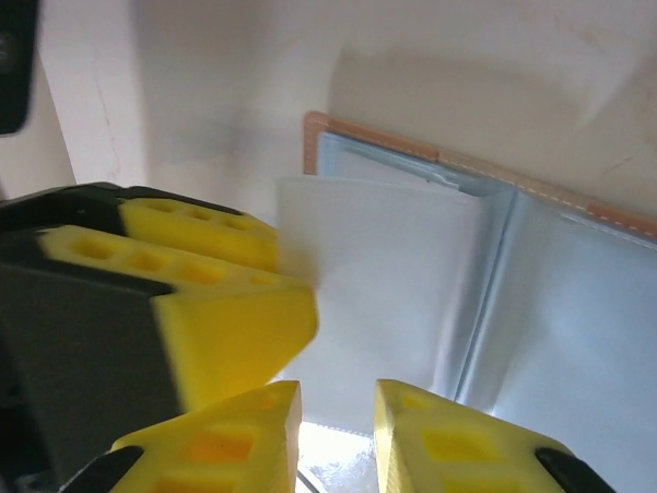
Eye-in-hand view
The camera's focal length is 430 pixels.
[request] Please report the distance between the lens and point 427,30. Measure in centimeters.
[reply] Around 11.8cm.
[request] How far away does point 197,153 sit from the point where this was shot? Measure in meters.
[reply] Around 0.252m.
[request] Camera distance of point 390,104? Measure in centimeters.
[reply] Around 13.5cm.
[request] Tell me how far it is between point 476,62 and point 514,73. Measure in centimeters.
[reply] Around 1.1cm.
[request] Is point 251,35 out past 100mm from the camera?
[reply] Yes.
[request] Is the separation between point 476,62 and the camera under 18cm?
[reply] Yes.
